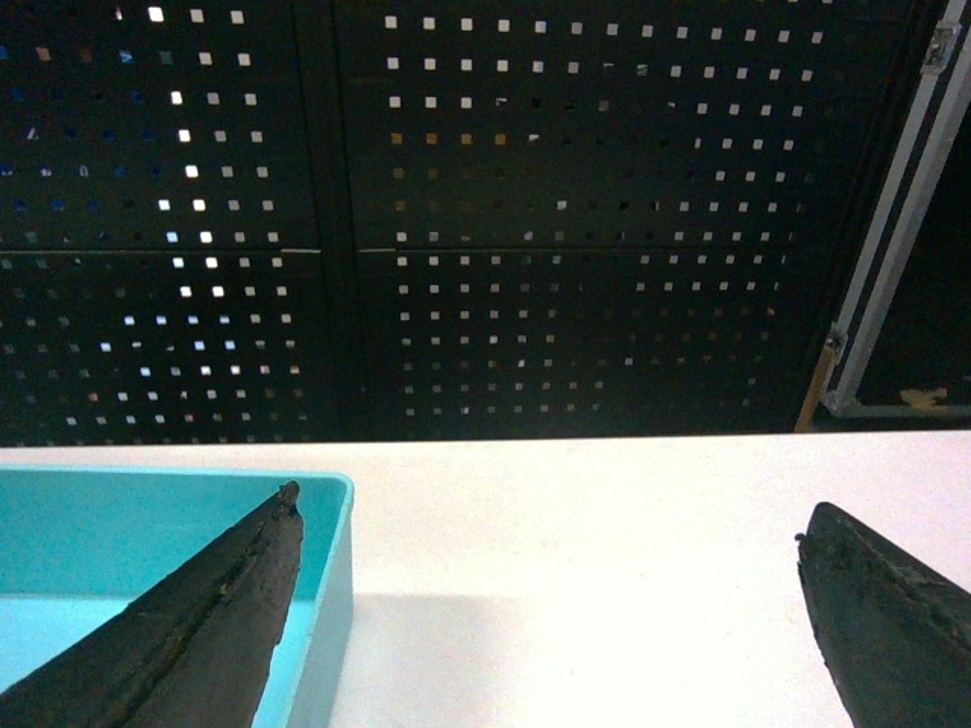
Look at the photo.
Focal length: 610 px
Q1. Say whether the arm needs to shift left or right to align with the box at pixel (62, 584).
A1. left

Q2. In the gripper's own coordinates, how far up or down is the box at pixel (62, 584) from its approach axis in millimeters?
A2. down 235

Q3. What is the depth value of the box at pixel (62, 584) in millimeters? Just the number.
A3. 381

